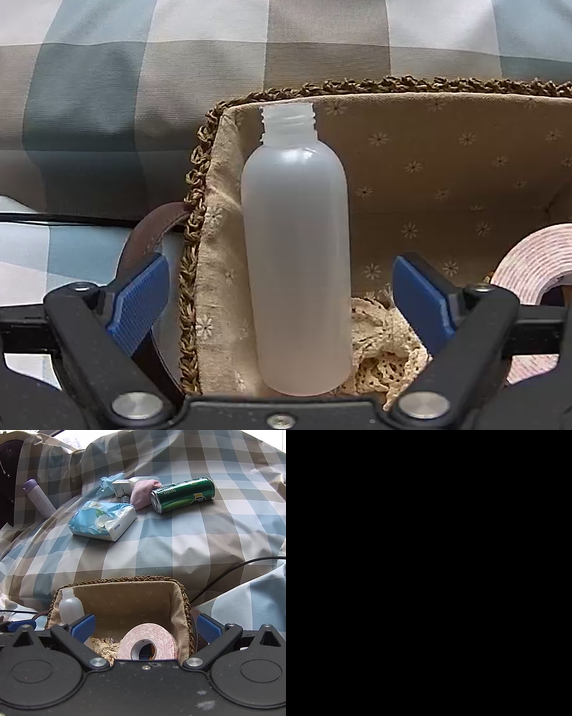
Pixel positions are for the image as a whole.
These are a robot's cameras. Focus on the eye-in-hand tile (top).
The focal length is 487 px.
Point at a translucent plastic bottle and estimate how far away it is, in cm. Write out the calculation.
Location: (296, 265)
Edge pixels: (245, 251), (350, 247)
Span in the image = sqrt((350 - 245)^2 + (251 - 247)^2) = 105 px
Real span ≈ 4.2 cm
Distance = focal length * real span / span in the image = 487 * 4.2 / 105 = 19.5 cm
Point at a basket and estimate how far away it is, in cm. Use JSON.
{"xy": [415, 90], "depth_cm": 20.8}
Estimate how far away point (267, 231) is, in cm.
18.7
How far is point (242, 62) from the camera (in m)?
0.236
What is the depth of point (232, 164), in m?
0.204
